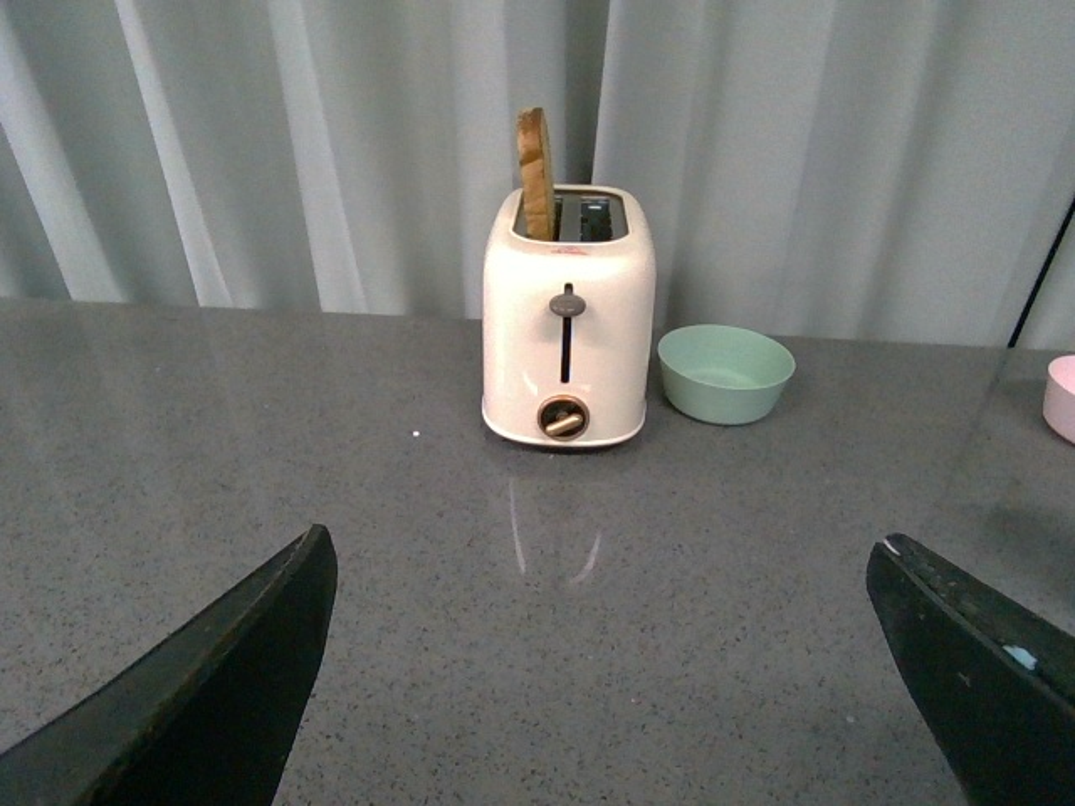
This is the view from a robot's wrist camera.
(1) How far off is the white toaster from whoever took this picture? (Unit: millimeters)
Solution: 464 mm
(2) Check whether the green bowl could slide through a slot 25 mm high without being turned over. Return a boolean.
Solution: False
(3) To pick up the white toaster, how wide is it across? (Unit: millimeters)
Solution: 122 mm
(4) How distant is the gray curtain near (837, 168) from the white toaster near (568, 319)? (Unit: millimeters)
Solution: 380 mm
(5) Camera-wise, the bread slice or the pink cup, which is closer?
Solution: The bread slice
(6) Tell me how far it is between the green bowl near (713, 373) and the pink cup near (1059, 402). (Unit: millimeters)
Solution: 293 mm
